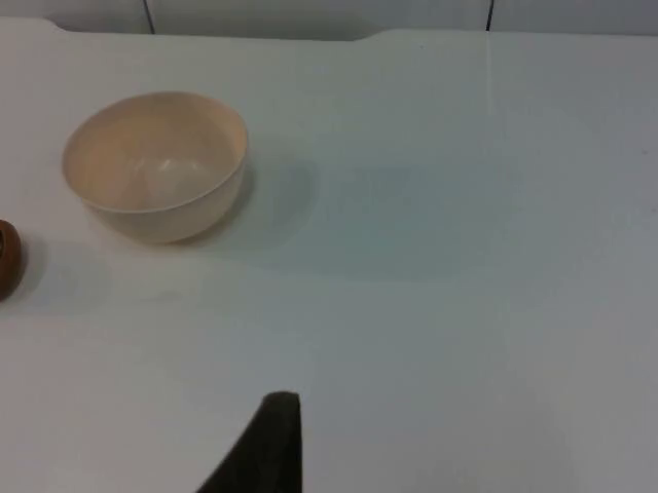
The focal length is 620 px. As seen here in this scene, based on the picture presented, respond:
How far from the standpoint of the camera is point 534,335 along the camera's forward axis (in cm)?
45.3

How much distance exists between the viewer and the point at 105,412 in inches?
16.73

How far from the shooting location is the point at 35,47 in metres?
0.72

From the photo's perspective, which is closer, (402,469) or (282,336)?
(402,469)

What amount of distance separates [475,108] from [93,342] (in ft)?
1.37

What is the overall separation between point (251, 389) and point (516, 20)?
0.52 meters

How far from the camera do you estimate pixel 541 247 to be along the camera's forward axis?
506 millimetres

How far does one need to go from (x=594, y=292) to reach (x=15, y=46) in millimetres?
672

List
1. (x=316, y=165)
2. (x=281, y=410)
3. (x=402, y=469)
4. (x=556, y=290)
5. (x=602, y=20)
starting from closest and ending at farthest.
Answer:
(x=281, y=410), (x=402, y=469), (x=556, y=290), (x=316, y=165), (x=602, y=20)

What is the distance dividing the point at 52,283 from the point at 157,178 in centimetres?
13.3

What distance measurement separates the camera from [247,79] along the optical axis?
2.206 ft

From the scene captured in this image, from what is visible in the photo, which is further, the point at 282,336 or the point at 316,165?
the point at 316,165

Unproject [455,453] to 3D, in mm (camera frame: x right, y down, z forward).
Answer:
(81, 120, 398)

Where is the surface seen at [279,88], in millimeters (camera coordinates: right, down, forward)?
(-51, -185, 659)

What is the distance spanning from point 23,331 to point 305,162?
0.28 m

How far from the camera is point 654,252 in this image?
19.66 inches

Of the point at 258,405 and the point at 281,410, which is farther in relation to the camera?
the point at 258,405

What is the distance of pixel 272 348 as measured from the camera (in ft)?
1.49

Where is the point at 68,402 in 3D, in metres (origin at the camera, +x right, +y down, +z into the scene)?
(-0.177, 0.094, 0.431)

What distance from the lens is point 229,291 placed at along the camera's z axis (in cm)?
48.8

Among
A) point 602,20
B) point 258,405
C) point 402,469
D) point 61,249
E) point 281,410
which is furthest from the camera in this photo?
point 602,20

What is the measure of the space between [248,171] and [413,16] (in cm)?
29.1

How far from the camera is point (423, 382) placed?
16.96 inches
